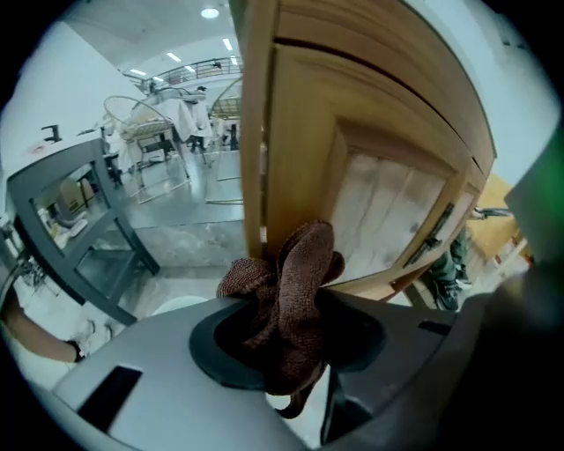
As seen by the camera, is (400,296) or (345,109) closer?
(345,109)

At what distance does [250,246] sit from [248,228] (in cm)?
1.5

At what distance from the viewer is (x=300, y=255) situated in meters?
0.089

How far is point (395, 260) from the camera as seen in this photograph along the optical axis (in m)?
0.161

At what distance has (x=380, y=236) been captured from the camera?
133 mm

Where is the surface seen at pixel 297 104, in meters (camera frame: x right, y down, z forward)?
(0.008, -0.069, 0.060)

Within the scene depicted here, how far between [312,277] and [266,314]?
43 millimetres

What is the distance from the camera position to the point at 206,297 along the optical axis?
0.507m

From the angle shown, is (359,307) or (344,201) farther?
(344,201)

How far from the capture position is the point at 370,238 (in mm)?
132

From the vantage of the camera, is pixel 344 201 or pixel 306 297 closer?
pixel 306 297

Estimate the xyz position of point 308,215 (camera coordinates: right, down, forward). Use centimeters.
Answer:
(1.9, -0.8, 10.1)

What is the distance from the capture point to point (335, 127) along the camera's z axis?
72mm

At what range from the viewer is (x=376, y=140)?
3.29 inches

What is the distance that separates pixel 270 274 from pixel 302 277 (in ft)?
0.078

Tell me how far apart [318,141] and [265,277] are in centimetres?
9.8

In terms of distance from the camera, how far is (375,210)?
0.385ft
